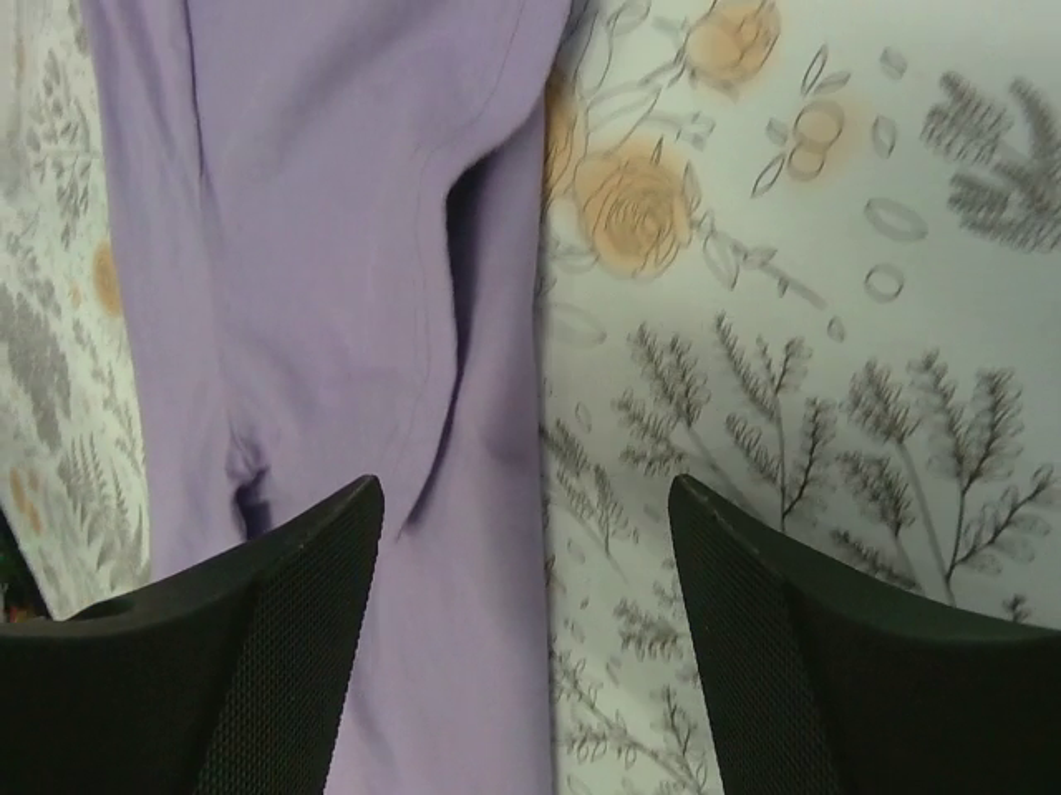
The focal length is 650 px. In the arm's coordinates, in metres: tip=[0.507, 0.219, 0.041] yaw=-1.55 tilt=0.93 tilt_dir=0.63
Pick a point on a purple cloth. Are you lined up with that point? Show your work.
Purple cloth: pixel (325, 338)
Where the gripper would land if it went straight down: (584, 467)
Offset right in the picture ≈ -0.096 m
Offset up in the picture ≈ 0.031 m
Picture right, in the arm's axes = (cos(yaw), sin(yaw)) = (cos(-1.55), sin(-1.55)) = (0.021, -1.000)
Picture up, in the arm's axes = (-sin(yaw), cos(yaw)) = (1.000, 0.021)
Move = offset right × picture right + offset up × picture up = -0.096 × (0.021, -1.000) + 0.031 × (1.000, 0.021) = (0.029, 0.097) m
Goal = tip + move = (0.507, 0.219) + (0.029, 0.097) = (0.536, 0.316) m
Length of the move = √(0.029² + 0.097²) = 0.101 m
Lined up (within 0.02 m)? 0.101 ≥ 0.02, so no
